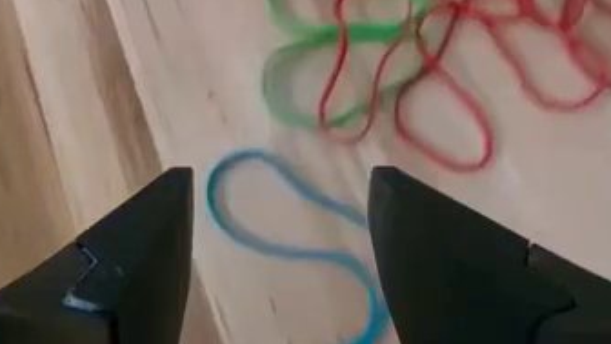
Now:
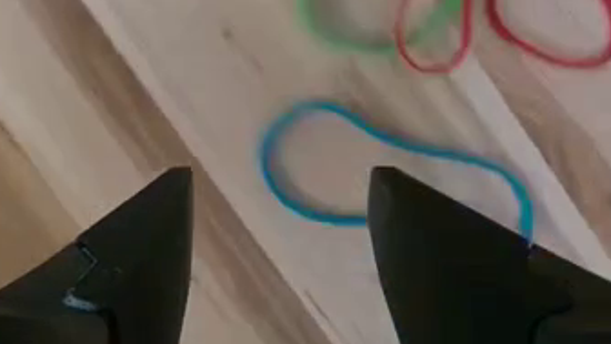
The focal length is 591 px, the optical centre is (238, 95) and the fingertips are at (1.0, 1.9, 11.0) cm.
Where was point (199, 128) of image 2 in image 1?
[173, 156]
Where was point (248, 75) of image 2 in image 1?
[217, 126]
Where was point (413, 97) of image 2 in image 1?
[329, 166]
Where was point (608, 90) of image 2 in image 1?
[479, 192]
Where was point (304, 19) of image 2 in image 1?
[263, 95]
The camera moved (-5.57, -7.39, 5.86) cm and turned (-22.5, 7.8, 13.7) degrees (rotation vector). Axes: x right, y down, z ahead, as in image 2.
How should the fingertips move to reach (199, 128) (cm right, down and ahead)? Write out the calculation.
Same point in image 1: (173, 156)
Lens distortion: small
Without the rotation = (173, 156) rotated by (22.5, -7.8, -13.7) degrees = (74, -56)
Parallax in y = -56 − 128 = -184 px
Pixels from centre = -56 − 95 = -151 px
Depth = (focal length × move down − pixels from centre × move ahead) / parallax = (591 × (-7.39) − (-151) × 5.86) / (-184) = (-4367.49 − (-884.86)) / (-184) = -3482.63 / (-184) = 18.9 cm
Right of the camera = (x − centre x) × depth / focal length = (199 − 238) × 18.9 / 591 = -1.2 cm
Down from the camera = (y − centre y) × depth / focal length = (128 − 95) × 18.9 / 591 = 1.1 cm
Offset = (right, down, depth) − fingertips = (-1.2, 1.1, 18.9) − (1.0, 1.9, 11.0) = (-2.2, -0.8, 7.9) cm
Is that point where the fingertips would close? no
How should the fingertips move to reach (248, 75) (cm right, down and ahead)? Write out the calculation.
Same point in image 1: (217, 126)
Lens distortion: small
Without the rotation = (217, 126) rotated by (22.5, -7.8, -13.7) degrees = (111, -99)
Parallax in y = -99 − 75 = -174 px
Pixels from centre = -99 − 95 = -194 px
Depth = (focal length × move down − pixels from centre × move ahead) / parallax = (591 × (-7.39) − (-194) × 5.86) / (-174) = (-4367.49 − (-1136.84)) / (-174) = -3230.65 / (-174) = 18.6 cm
Right of the camera = (x − centre x) × depth / focal length = (248 − 238) × 18.6 / 591 = 0.3 cm
Down from the camera = (y − centre y) × depth / focal length = (75 − 95) × 18.6 / 591 = -0.6 cm
Offset = (right, down, depth) − fingertips = (0.3, -0.6, 18.6) − (1.0, 1.9, 11.0) = (-0.7, -2.5, 7.6) cm
Is that point where the fingertips would close? no
